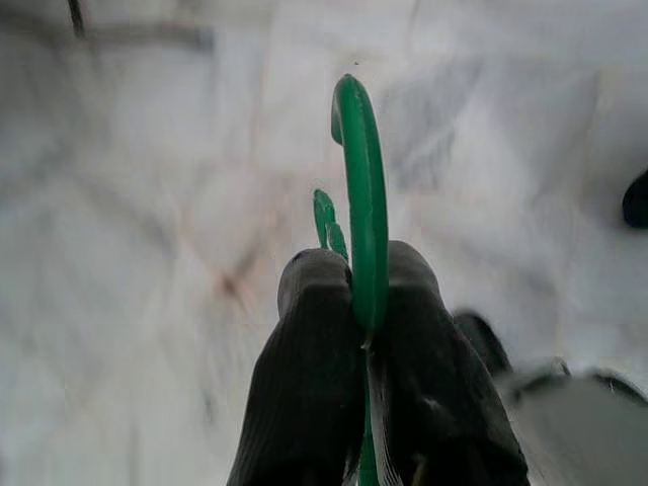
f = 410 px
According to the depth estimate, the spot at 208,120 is 82.5 centimetres from the camera.
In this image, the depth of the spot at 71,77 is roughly 91.5 centimetres.
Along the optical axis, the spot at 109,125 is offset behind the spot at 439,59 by 15.9 centimetres.
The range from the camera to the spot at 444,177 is 68.2 centimetres.
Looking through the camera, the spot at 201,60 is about 84.8 centimetres away.
